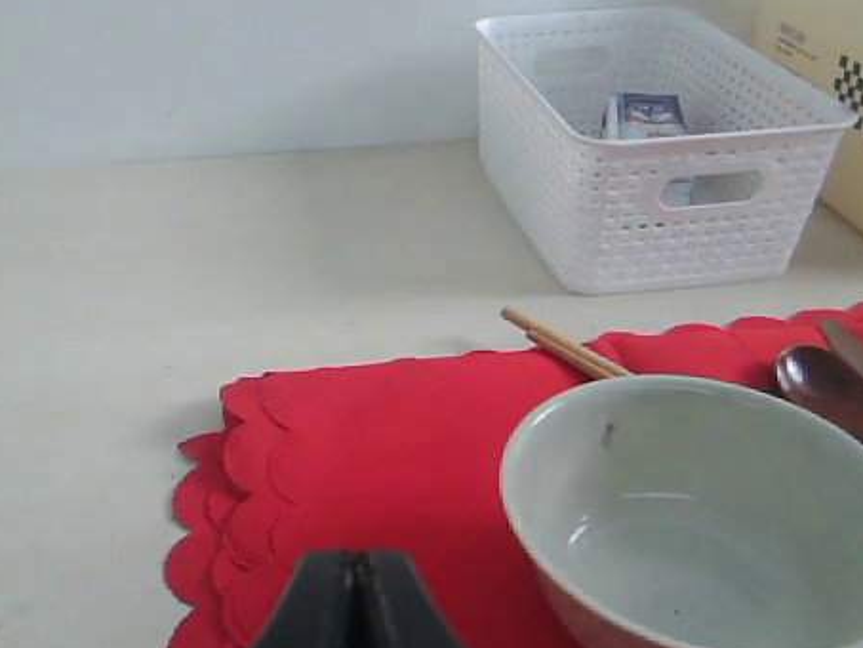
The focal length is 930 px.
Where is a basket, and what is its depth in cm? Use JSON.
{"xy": [585, 197], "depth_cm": 46.6}
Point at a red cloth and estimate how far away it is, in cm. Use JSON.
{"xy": [378, 454], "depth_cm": 39.0}
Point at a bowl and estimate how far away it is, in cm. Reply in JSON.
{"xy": [721, 544], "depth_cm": 34.8}
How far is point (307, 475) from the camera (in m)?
0.380
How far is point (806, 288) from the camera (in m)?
0.507
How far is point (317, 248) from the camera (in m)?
0.553
